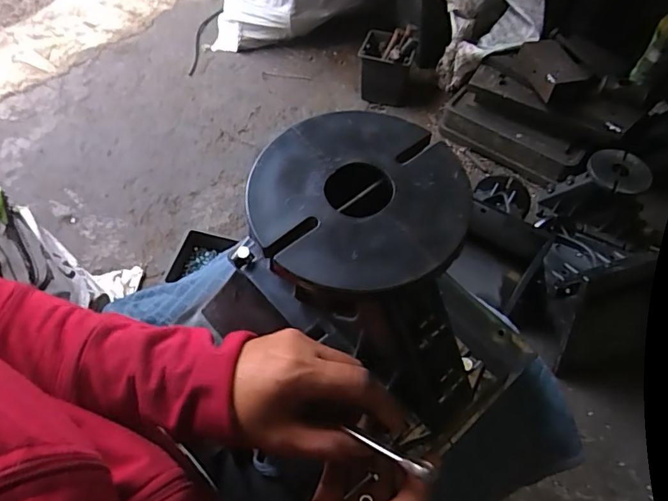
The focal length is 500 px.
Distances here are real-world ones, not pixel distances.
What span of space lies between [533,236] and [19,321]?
0.741m

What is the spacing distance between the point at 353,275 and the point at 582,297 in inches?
28.12

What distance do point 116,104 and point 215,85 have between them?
0.261 meters

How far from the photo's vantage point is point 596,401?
0.861 metres

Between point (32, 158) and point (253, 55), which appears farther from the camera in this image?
point (253, 55)

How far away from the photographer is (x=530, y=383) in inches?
17.78

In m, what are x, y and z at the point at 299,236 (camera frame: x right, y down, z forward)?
(-0.017, -0.007, 0.249)

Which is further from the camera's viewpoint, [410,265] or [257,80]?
[257,80]

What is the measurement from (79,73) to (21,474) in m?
1.437

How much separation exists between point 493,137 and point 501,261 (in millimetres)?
391

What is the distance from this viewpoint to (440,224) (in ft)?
0.815

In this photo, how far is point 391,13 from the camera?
4.783 ft

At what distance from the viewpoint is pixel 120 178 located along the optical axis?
1.153m

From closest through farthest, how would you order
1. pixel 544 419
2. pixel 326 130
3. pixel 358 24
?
1. pixel 326 130
2. pixel 544 419
3. pixel 358 24

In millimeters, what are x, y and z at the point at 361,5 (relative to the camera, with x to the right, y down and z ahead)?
(81, -716, 1464)

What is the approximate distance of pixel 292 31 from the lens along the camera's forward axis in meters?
1.388

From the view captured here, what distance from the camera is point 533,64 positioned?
1120mm

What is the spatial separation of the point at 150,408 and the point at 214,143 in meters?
1.015

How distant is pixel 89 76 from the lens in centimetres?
136.3

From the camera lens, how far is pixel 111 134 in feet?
4.075

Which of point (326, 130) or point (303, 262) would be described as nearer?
point (303, 262)

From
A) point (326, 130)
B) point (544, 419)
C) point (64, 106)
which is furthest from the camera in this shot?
point (64, 106)

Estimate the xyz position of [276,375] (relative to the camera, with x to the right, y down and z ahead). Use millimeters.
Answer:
(-34, 74, 293)
